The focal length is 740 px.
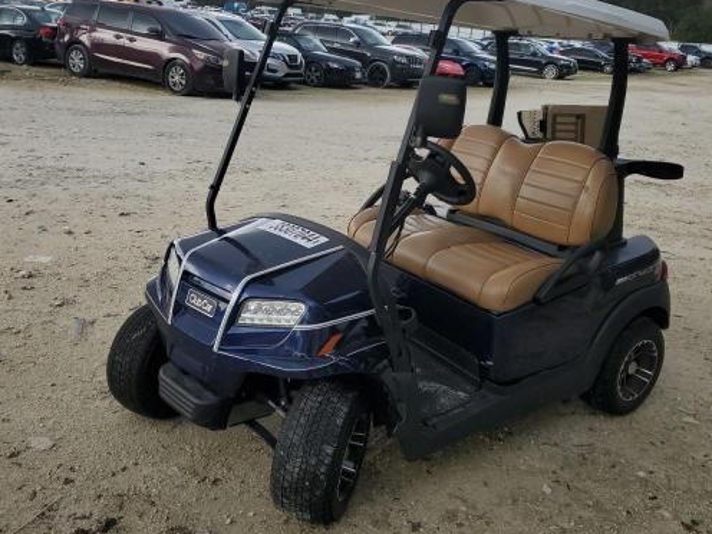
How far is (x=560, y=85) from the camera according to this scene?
2243 centimetres

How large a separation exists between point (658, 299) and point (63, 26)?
44.2 ft

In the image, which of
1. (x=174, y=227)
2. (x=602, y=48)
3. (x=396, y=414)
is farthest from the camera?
(x=602, y=48)

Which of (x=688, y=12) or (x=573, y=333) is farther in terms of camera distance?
(x=688, y=12)

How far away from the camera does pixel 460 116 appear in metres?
2.33

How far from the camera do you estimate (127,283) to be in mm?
4613

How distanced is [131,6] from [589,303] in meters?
12.3

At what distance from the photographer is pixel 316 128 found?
1074 centimetres

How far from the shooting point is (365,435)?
8.87ft

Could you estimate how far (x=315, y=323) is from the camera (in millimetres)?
2479

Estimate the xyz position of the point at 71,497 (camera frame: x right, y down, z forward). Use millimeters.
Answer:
(-1047, 846, 2754)

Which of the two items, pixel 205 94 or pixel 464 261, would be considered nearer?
pixel 464 261

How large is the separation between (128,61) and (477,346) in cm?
1199

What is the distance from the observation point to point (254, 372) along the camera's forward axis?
98.6 inches

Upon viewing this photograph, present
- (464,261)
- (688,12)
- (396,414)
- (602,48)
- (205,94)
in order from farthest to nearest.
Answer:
(688,12) → (602,48) → (205,94) → (464,261) → (396,414)

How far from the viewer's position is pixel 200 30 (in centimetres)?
1330

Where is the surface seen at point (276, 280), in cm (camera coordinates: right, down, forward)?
(-28, 5, 259)

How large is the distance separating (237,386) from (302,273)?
451mm

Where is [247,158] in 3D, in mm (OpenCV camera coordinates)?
(-1216, -1216, 8246)

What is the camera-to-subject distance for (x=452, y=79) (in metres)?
2.31

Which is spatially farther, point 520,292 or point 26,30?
point 26,30

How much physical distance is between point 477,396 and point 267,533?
0.98 meters

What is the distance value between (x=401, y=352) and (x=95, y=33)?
42.3ft
